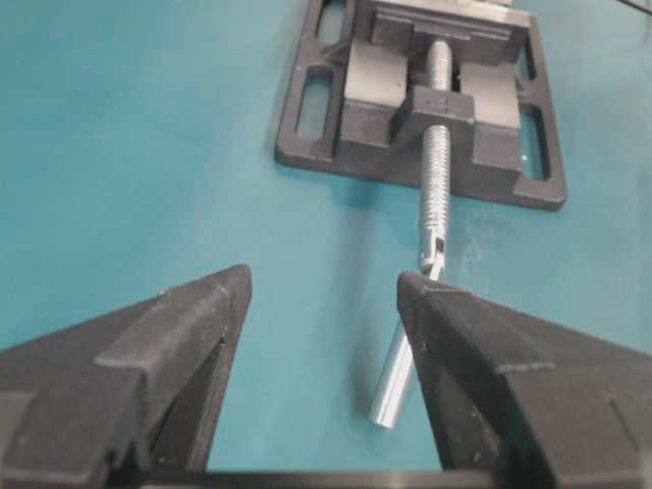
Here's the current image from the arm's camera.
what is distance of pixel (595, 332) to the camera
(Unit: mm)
around 307 millimeters

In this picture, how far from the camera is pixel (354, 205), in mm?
around 335 millimeters

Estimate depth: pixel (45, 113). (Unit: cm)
around 34.7 centimeters

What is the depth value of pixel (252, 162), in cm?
around 34.4 centimeters

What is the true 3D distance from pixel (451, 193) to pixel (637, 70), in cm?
around 19.6 centimeters

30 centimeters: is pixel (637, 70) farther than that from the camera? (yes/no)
yes

